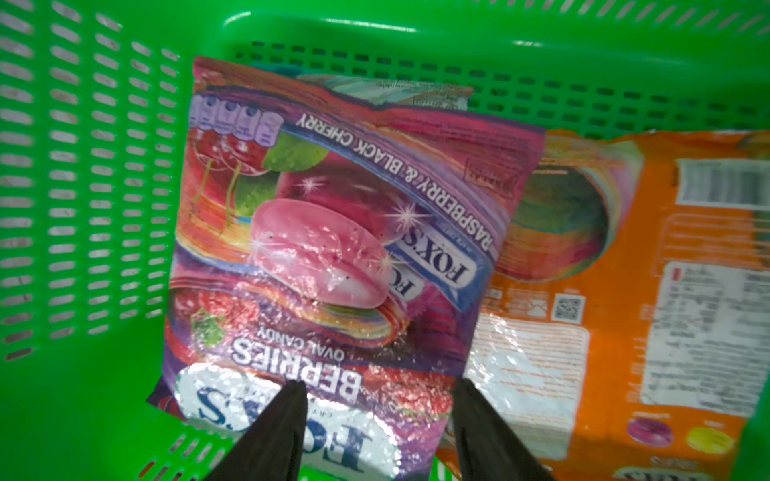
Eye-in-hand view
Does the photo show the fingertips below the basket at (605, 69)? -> yes
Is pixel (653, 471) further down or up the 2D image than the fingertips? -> down
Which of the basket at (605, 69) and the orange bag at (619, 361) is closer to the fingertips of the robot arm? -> the orange bag
